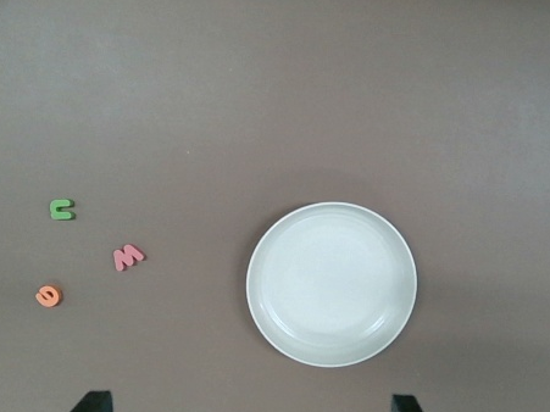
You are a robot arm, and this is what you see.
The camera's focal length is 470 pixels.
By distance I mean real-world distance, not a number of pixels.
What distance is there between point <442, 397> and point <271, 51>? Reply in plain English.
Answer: From point <442, 397> to point <271, 51> it is 47.0 centimetres.
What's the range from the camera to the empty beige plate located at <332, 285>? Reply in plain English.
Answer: From the viewpoint of this photo, the empty beige plate located at <332, 285> is 56.1 centimetres away.
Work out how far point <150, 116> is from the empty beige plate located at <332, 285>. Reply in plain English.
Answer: The 3D distance between point <150, 116> and the empty beige plate located at <332, 285> comes to 29.0 centimetres.
